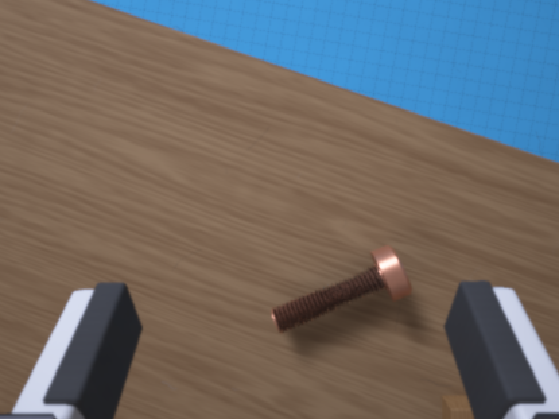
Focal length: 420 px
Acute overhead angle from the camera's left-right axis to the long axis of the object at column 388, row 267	24 deg
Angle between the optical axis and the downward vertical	5 deg
